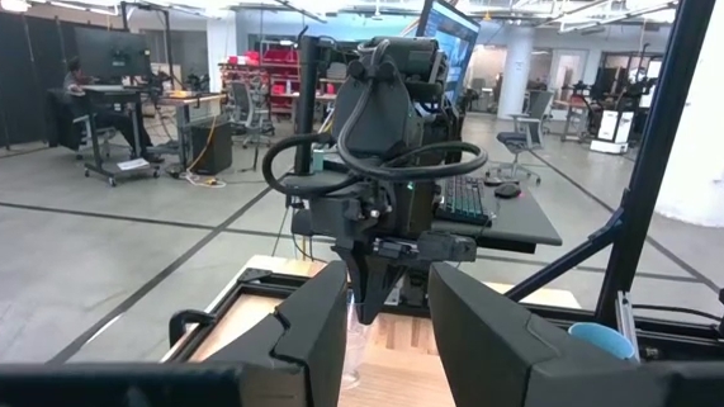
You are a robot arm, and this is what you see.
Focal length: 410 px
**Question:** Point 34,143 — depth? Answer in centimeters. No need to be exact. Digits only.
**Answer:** 436

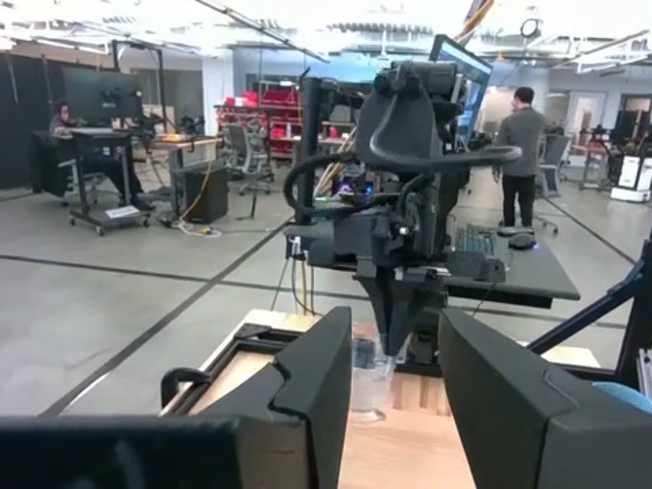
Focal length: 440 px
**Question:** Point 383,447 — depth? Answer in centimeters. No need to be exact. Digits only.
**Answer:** 44

